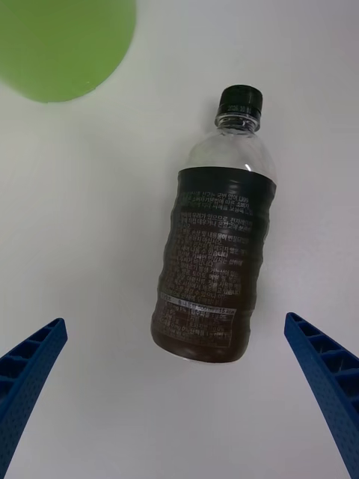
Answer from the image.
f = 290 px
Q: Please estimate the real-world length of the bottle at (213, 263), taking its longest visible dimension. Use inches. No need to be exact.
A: 7 inches.
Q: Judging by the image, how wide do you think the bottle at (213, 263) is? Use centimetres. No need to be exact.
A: 7 centimetres.
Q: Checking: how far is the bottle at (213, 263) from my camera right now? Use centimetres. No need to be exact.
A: 18 centimetres.
